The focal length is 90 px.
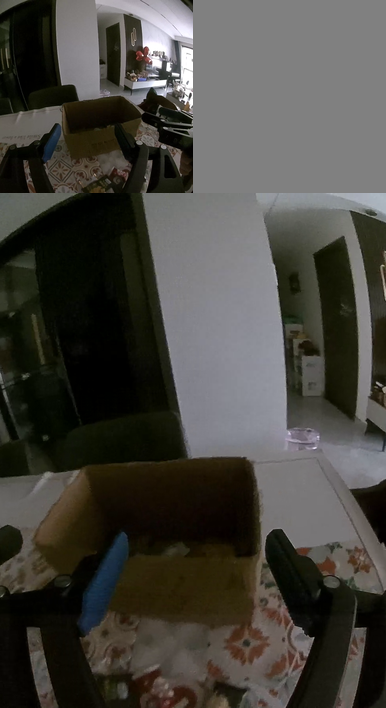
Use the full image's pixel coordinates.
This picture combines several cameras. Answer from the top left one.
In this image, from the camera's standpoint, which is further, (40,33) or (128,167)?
(40,33)

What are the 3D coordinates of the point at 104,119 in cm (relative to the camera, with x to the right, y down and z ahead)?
(3.5, 9.9, 38.9)

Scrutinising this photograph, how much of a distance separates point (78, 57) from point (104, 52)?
2.539 m

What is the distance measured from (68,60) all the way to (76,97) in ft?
2.459

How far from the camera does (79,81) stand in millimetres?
1328

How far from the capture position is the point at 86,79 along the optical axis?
1.359 metres

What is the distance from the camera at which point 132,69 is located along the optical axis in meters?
2.438

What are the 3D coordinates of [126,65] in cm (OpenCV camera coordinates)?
(86.0, -86.9, 234.7)

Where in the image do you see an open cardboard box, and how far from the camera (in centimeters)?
(100, 118), 38.2 centimeters

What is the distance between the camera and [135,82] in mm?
2144

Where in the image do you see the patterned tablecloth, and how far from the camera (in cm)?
[64, 165], 23.1 cm

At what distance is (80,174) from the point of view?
0.674 feet

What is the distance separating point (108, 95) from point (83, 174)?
166.2 centimetres

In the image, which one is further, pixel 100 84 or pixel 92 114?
pixel 100 84

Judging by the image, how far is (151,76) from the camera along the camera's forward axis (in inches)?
104.94

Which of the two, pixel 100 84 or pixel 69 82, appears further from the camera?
pixel 100 84

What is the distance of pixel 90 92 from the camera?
4.859ft

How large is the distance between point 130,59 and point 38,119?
8.385ft

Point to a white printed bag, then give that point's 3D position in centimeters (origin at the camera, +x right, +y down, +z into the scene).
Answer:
(19, 124), at (-44.9, 16.3, 37.1)

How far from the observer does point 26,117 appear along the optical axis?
0.438 metres
